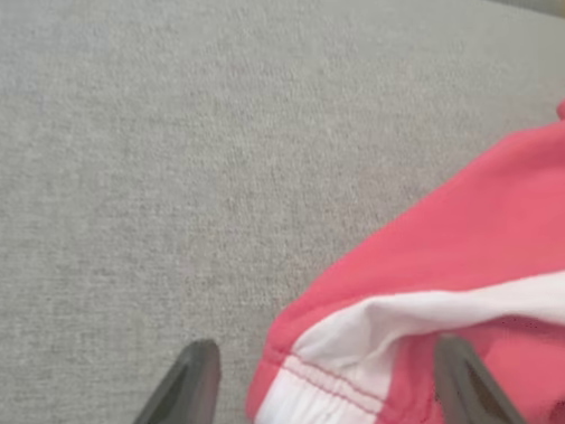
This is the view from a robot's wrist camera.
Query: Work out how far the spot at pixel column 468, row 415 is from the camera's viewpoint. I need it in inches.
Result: 3.1 in.
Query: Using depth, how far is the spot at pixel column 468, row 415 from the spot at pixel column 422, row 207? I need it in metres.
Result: 0.078 m.
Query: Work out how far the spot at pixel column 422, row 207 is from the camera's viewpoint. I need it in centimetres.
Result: 14.9 cm.
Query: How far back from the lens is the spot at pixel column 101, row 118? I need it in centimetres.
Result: 20.3 cm.
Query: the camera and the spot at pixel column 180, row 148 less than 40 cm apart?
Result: Yes.
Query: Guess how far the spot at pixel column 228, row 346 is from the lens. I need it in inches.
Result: 6.0 in.
